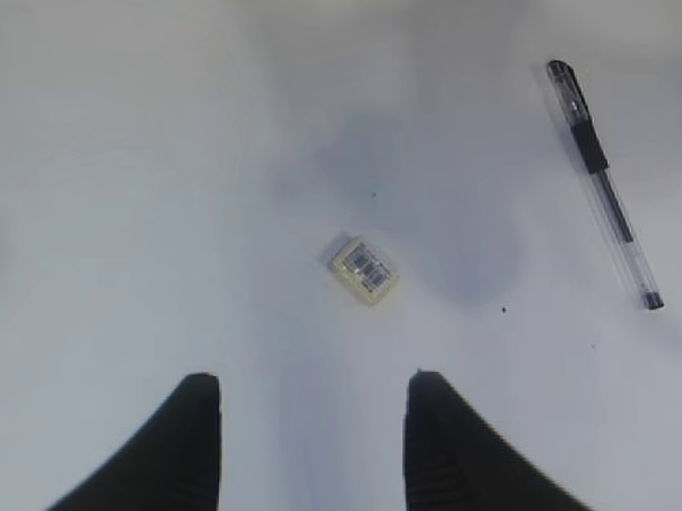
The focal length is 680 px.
The 3D distance between the spot at (441,127) and the eraser at (363,269) comes to 98 mm.
The 3D distance between the spot at (279,492) and the spot at (341,83) comes to 218 mm.
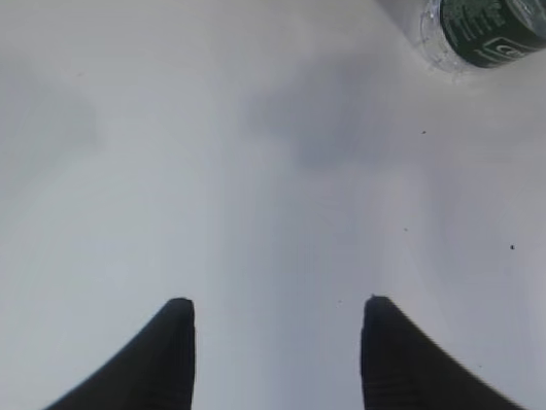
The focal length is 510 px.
The 3D distance between the spot at (334,253) and the spot at (202,239) comes to 80 mm.
The 3D distance between the spot at (307,137) and the spot at (168,170) comes to 84 mm.
